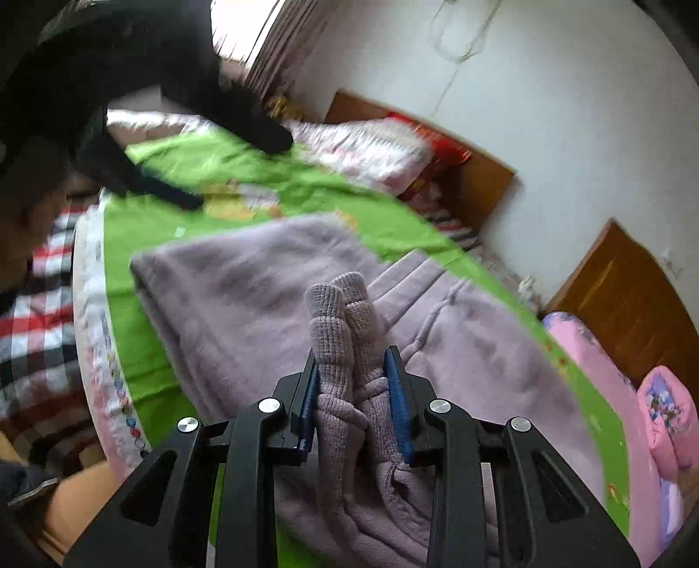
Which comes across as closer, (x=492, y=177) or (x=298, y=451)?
(x=298, y=451)

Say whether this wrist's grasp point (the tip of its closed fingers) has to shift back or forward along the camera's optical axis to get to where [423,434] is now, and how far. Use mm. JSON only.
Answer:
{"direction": "back", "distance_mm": 59}

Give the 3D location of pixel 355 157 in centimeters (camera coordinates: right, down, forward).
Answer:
(3.0, -64.1, 118.7)

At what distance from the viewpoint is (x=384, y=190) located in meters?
1.055

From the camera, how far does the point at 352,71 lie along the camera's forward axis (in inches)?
63.07

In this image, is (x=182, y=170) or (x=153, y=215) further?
(x=182, y=170)

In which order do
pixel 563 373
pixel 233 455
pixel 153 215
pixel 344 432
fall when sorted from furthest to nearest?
pixel 563 373 → pixel 153 215 → pixel 344 432 → pixel 233 455

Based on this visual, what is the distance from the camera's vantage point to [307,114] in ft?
5.564

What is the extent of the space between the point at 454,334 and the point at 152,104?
2091mm

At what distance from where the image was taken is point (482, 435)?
2.64 inches

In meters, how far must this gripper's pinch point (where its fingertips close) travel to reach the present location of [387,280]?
0.094

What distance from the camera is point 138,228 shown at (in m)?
0.208

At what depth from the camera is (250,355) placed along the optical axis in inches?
5.38

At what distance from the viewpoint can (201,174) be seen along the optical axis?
1.154ft

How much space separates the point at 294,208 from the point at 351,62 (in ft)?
6.842

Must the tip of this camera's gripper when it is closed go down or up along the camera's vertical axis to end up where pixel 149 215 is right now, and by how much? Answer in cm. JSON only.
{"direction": "up", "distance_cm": 11.9}

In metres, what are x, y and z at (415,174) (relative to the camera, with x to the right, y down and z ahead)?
(0.310, -0.541, 1.157)

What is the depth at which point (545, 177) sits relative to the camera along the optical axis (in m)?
1.127

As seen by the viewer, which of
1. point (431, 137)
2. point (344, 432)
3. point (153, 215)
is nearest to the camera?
point (344, 432)

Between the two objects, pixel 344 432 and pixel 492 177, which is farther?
pixel 492 177

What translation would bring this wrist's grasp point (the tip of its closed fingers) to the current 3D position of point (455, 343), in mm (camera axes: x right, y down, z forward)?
(76, 2, 54)

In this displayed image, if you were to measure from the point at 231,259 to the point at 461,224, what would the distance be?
151.3 centimetres

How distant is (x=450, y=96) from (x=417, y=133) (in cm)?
48.3

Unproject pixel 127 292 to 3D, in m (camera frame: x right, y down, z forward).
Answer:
(-0.169, 0.002, 0.155)

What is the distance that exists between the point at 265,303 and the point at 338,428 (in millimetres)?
103

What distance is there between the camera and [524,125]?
109.3cm

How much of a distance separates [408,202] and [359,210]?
2.894ft
